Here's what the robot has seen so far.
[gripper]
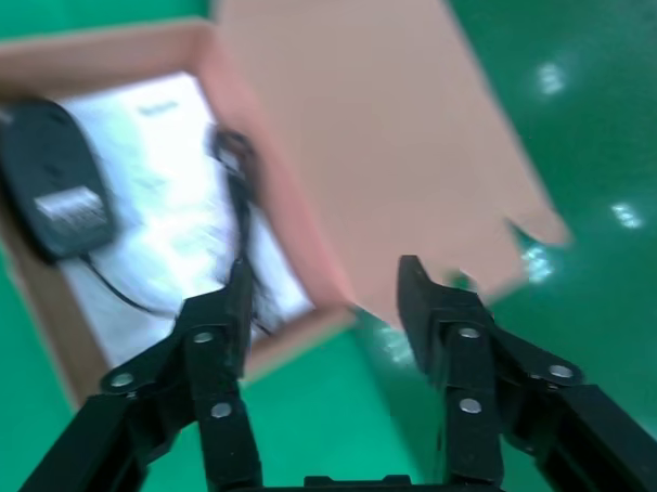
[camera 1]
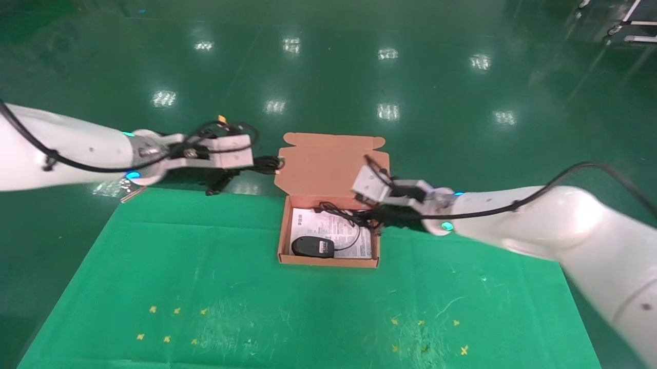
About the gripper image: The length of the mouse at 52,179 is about 10.3 centimetres.
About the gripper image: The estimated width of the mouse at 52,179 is 5.5 centimetres.
